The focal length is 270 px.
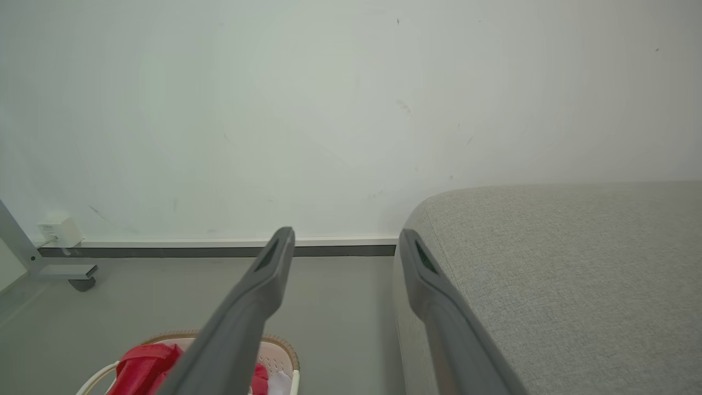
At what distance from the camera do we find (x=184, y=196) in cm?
73.7

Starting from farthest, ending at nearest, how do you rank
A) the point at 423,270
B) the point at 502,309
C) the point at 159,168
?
the point at 159,168
the point at 502,309
the point at 423,270

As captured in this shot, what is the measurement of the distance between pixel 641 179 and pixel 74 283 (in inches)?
61.09

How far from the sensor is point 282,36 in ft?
1.744

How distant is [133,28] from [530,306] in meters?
0.822

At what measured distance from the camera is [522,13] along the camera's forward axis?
0.490 meters

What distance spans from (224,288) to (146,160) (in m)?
0.389

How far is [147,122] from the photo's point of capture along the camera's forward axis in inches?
24.84

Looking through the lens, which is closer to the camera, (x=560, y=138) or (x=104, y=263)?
(x=560, y=138)

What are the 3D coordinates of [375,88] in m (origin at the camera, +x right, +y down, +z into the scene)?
(0.053, -0.280, 0.575)

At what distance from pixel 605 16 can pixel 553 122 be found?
20.9 centimetres

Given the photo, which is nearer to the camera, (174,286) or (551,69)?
(551,69)

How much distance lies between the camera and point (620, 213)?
1.010 feet

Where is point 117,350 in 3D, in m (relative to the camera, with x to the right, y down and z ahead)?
(-0.523, 0.297, 0.581)

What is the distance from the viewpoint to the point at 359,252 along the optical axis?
806 millimetres

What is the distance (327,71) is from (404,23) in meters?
0.175

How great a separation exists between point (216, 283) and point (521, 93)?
88.6 centimetres

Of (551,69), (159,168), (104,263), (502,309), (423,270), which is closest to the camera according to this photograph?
(423,270)

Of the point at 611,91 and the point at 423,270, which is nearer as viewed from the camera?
the point at 423,270

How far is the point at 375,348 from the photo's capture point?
1.861ft

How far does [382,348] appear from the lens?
56.6cm

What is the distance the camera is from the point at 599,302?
0.215 m

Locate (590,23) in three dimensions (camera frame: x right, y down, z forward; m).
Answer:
(0.467, -0.379, 0.489)
